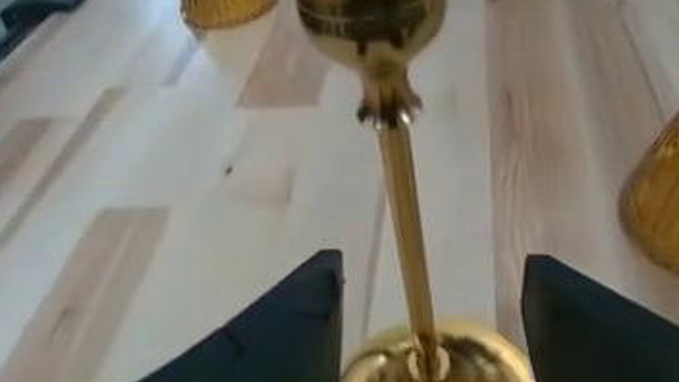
depth check: the spot at column 6, row 323 vs the spot at column 101, row 109, which is farther
Options: the spot at column 6, row 323 | the spot at column 101, row 109
the spot at column 101, row 109
The spot at column 434, row 87: more than 20 in from the lens or not?
Options: Yes | No
No
Report the depth value at the spot at column 635, row 255.
Options: 15.6 in | 28.7 in | 8.5 in
8.5 in
How far is it from the spot at column 101, row 109 over to the spot at column 6, row 323?
Options: 5.6 in | 4.0 in | 7.9 in | 11.1 in
5.6 in
What distance separates the spot at column 263, row 99 from the camera?
Options: 13.0 in | 29.0 in | 8.7 in | 19.4 in
13.0 in
Can you estimate how far the spot at column 353, row 199 is from the spot at column 434, row 87?
Options: 1.8 in | 3.4 in
3.4 in
Length of the straight line joining the spot at column 68, row 271 and the spot at column 263, row 99?
Options: 5.0 in | 2.6 in | 1.4 in | 9.6 in
5.0 in
Say the depth of the spot at column 68, row 271.
Options: 10.2 in | 17.5 in | 29.8 in
10.2 in
